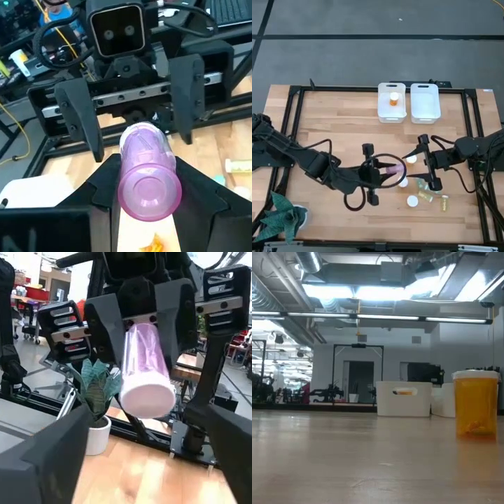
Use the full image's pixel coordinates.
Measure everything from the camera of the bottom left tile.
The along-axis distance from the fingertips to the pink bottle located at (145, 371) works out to 0.5 inches.
